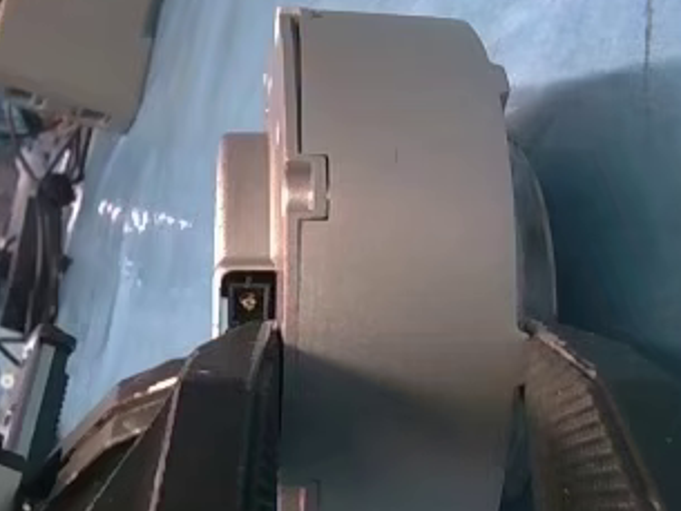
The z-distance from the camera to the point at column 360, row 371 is 0.094 metres.
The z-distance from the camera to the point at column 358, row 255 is 0.095 metres.
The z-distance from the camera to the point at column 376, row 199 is 0.098 metres.
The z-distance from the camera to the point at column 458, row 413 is 0.095 metres.
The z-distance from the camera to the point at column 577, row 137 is 0.146 metres.
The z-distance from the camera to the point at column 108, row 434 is 0.194 metres.
